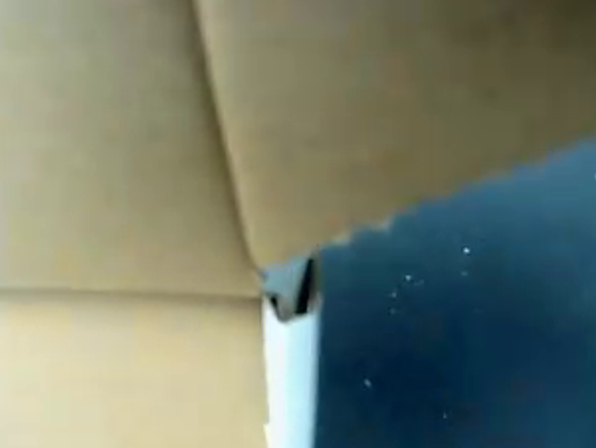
Prompt: What distance is the spot at [84, 373] from the camera at? Round it.
Response: Estimated at 4 inches.

Prompt: how far away is the spot at [6, 411] from the camera in this shot
Round it.
Response: It's roughly 5 inches from the lens.

Prompt: Which is farther out, the spot at [412, 343] or the spot at [4, 337]?
Response: That's the spot at [412, 343].

Prompt: I'd like the distance from the camera to the spot at [185, 337]. Round it.
Response: Maybe 4 inches.

Prompt: Say the depth of the spot at [389, 439]. Round it.
Response: Somewhere near 7 inches.

Prompt: What's the range from the camera to the spot at [517, 308]? Round it.
Response: Estimated at 6 inches.

